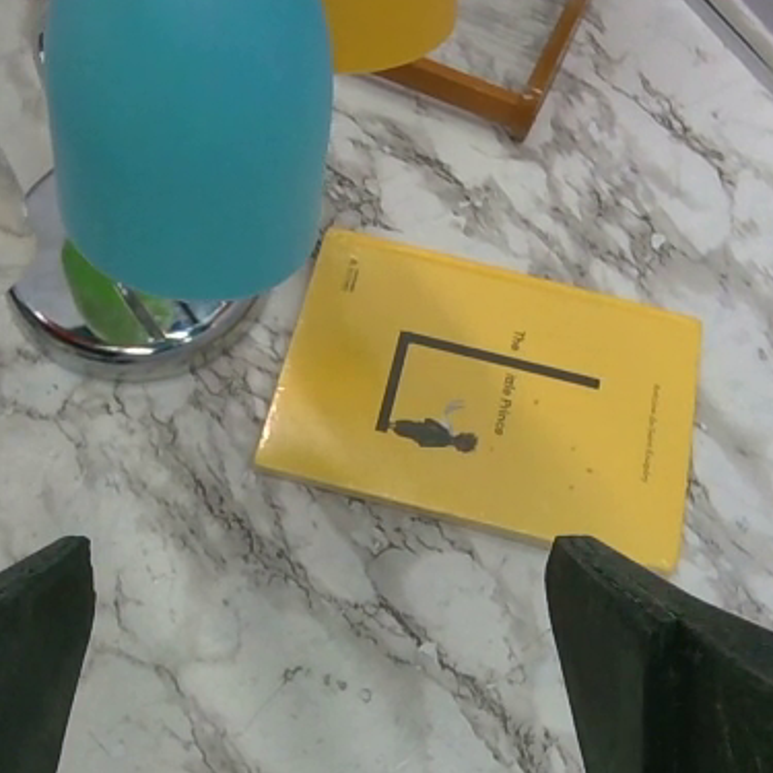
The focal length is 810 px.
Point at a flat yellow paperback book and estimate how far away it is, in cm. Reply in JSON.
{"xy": [489, 394], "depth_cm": 42.4}
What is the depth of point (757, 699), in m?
0.076
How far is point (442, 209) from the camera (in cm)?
48.3
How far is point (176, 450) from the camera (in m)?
0.417
